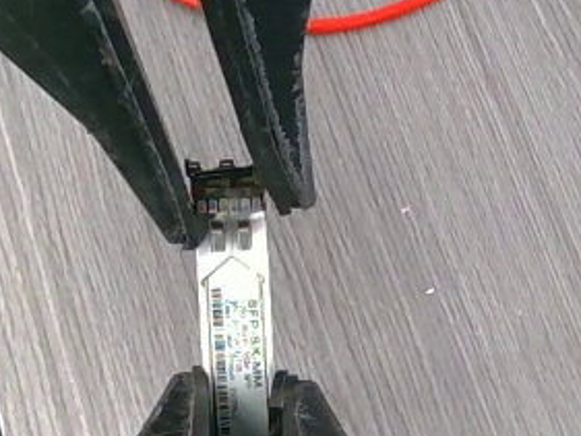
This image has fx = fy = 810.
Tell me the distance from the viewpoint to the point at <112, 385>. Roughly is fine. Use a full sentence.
The point at <112, 385> appears at a camera distance of 30 centimeters.

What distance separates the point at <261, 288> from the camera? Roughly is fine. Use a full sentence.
The point at <261, 288> appears at a camera distance of 15 centimeters.

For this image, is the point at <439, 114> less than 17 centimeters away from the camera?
No.

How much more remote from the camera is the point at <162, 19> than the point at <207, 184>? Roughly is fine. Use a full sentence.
The additional distance from the camera to the point at <162, 19>, beyond the point at <207, 184>, is 19 centimeters.

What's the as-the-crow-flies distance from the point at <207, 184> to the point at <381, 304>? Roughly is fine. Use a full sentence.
The real-world distance between the point at <207, 184> and the point at <381, 304> is approximately 18 centimeters.

